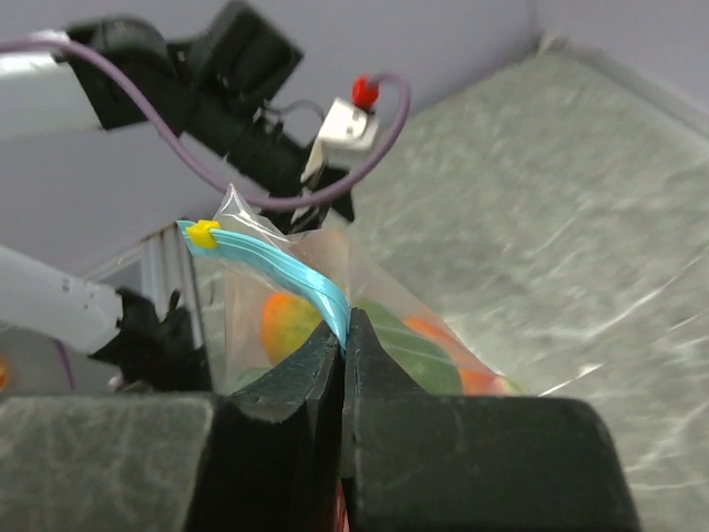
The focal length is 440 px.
camera to point (227, 513) distance pls
(Unit: centimeters) Leave out the unit.
Answer: 3.5
camera to point (597, 174) distance pls
(Unit: centimeters) Leave out the unit.
Answer: 58.0
camera to point (571, 285) distance pls
(Unit: centimeters) Leave out the unit.
Answer: 50.8
